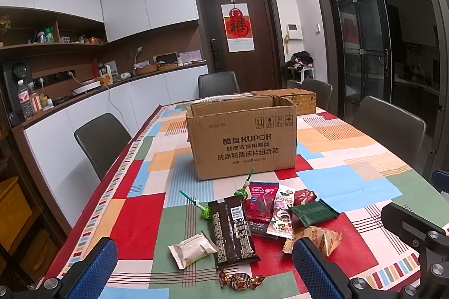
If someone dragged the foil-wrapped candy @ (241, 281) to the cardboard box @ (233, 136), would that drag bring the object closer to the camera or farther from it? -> Farther
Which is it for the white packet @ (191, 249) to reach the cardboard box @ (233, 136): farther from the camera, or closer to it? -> Farther
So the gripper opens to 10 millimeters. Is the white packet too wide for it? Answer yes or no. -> Yes
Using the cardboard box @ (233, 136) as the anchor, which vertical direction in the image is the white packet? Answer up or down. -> Down
